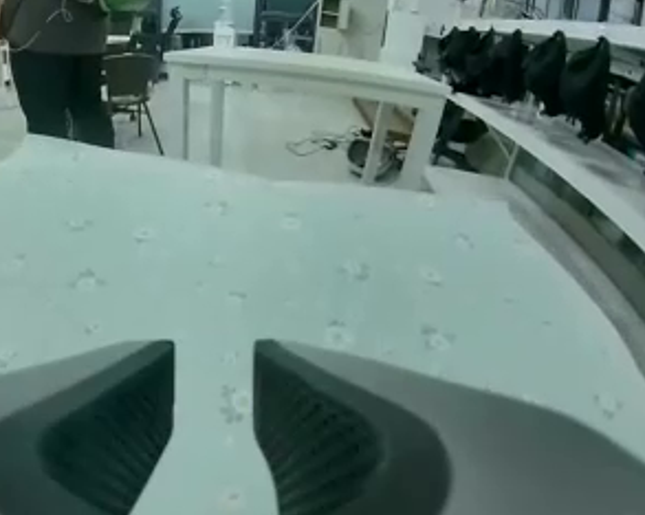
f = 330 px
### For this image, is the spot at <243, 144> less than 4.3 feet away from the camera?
Nope

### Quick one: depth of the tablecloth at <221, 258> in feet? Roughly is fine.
Approximately 1 foot.

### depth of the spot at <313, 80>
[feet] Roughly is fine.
3 feet.

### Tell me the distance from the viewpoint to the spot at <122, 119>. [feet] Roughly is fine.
It's about 8 feet away.

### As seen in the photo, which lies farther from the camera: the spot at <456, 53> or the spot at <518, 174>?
The spot at <518, 174> is further away.

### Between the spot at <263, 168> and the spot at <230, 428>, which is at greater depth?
The spot at <263, 168>, it's more distant.

